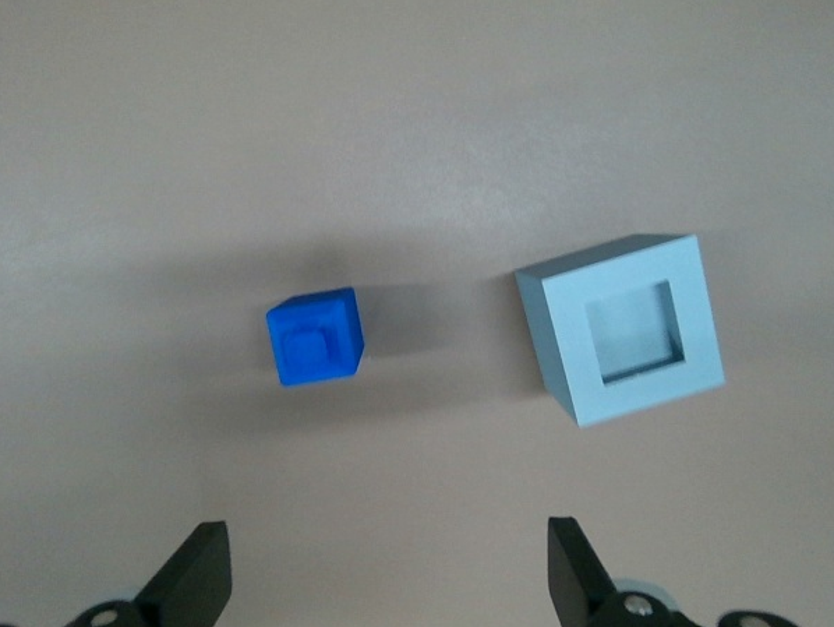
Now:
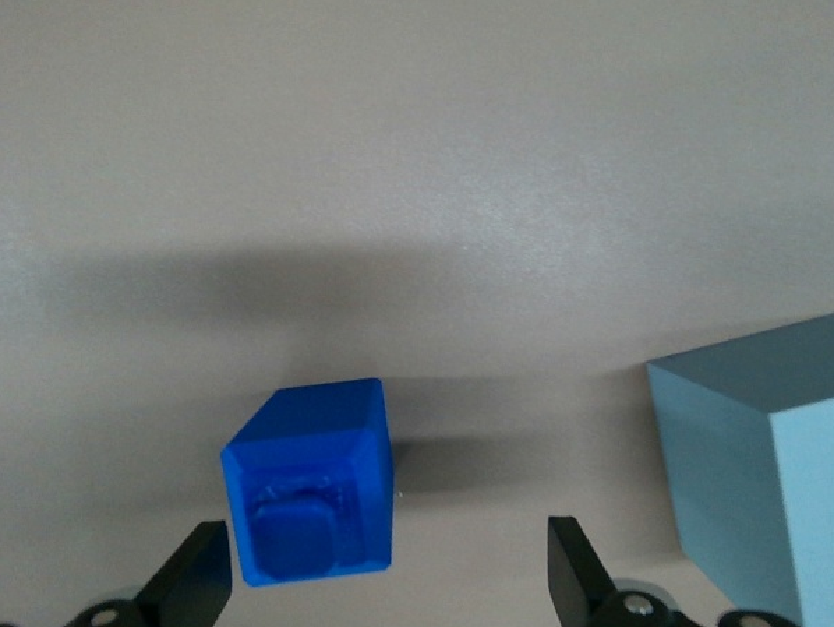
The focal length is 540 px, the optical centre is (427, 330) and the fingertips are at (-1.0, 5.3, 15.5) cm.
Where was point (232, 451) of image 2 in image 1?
[270, 315]
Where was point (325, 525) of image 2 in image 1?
[320, 346]
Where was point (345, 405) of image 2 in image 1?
[330, 294]
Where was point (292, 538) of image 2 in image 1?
[303, 353]
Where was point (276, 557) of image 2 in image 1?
[298, 363]
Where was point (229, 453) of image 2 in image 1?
[269, 315]
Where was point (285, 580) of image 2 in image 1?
[302, 380]
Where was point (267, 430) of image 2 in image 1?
[288, 305]
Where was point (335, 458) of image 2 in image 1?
[324, 313]
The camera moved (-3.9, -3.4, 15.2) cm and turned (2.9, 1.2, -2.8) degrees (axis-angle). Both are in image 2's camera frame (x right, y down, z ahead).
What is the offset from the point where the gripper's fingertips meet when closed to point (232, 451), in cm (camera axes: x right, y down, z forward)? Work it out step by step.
Match in image 1: (270, 315)
Lens distortion: small
Without the rotation = (270, 315) rotated by (-2.9, -1.2, 2.8) degrees = (258, 334)
Parallax in y = 334 - 451 = -117 px
Pixels from centre = 334 - 330 = 4 px
Depth = (focal length × move down - pixels from centre × move ahead) / parallax = (540 × (-3.4) - 4 × 15.2) / (-117) = (-1836 - 60.8) / (-117) = -1896.8 / (-117) = 16.2 cm
Right of the camera = (x - centre x) × depth / focal length = (232 - 427) × 16.2 / 540 = -5.8 cm
Down from the camera = (y - centre y) × depth / focal length = (451 - 330) × 16.2 / 540 = 3.6 cm
Offset = (right, down, depth) - fingertips = (-5.8, 3.6, 16.2) - (-1.0, 5.3, 15.5) = (-4.8, -1.7, 0.7) cm
Would closing now pinch that exact spot? maybe
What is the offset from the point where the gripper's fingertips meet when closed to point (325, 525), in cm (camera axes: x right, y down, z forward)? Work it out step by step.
Match in image 1: (320, 346)
Lens distortion: small
Without the rotation = (320, 346) rotated by (-2.9, -1.2, 2.8) degrees = (307, 368)
Parallax in y = 368 - 525 = -157 px
Pixels from centre = 368 - 330 = 38 px
Depth = (focal length × move down - pixels from centre × move ahead) / parallax = (540 × (-3.4) - 38 × 15.2) / (-157) = (-1836 - 577.6) / (-157) = -2413.6 / (-157) = 15.4 cm
Right of the camera = (x - centre x) × depth / focal length = (325 - 427) × 15.4 / 540 = -2.9 cm
Down from the camera = (y - centre y) × depth / focal length = (525 - 330) × 15.4 / 540 = 5.6 cm
Offset = (right, down, depth) - fingertips = (-2.9, 5.6, 15.4) - (-1.0, 5.3, 15.5) = (-1.9, 0.3, -0.1) cm
Would closing now pinch that exact spot? yes
